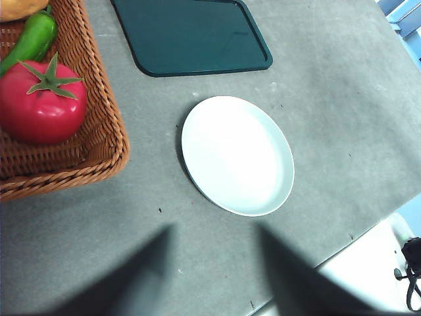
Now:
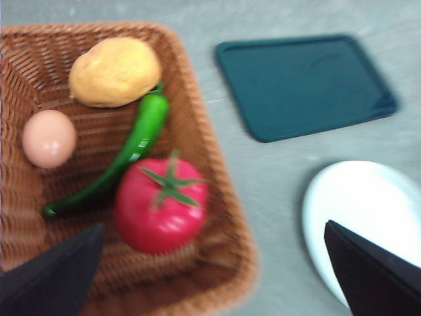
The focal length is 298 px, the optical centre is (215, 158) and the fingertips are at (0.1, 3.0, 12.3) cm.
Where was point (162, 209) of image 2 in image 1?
[40, 98]
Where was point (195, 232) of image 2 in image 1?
[77, 131]
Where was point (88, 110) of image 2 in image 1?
out of view
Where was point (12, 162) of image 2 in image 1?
out of view
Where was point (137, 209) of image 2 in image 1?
[16, 95]
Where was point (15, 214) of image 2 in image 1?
out of view
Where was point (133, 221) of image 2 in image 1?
[11, 105]
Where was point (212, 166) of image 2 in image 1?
[96, 77]
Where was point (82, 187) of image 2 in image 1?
out of view
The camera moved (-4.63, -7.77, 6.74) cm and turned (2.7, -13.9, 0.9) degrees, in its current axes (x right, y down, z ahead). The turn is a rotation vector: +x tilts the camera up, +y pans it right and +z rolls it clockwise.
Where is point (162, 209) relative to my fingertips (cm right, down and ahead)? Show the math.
Match in image 1: (40, 98)
Lens distortion: small
Without the rotation = (40, 98) rotated by (-2.7, 13.9, -0.9) degrees = (127, 120)
Shift in y = 120 - 209 = -89 px
Pixels from centre = 120 - 158 = -38 px
Depth = (focal length · move down - pixels from centre · move ahead) / shift = (298 · (-7.77) - (-38) · 6.74) / (-89) = (-2315.46 - (-256.12)) / (-89) = -2059.34 / (-89) = 23.1 cm
Right of the camera = (x - centre x) · depth / focal length = (162 - 215) · 23.1 / 298 = -4.1 cm
Down from the camera = (y - centre y) · depth / focal length = (209 - 158) · 23.1 / 298 = 4.0 cm
Offset = (right, down, depth) - fingertips = (-4.1, 4.0, 23.1) - (0.1, 3.0, 12.3) = (-4.2, 1.0, 10.8) cm
Between the fingers? no
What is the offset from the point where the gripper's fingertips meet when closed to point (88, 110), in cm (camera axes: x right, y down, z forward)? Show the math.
Match in image 1: out of view, so can't triangulate
Estimated depth ≈ 32.6 cm
Right of the camera = (x - centre x) · depth / focal length = (88 - 215) · 32.6 / 298 = -13.9 cm
Down from the camera = (y - centre y) · depth / focal length = (110 - 158) · 32.6 / 298 = -5.3 cm
Offset = (right, down, depth) - fingertips = (-13.9, -5.3, 32.6) - (0.1, 3.0, 12.3) = (-14.0, -8.3, 20.3) cm
Between the fingers? no
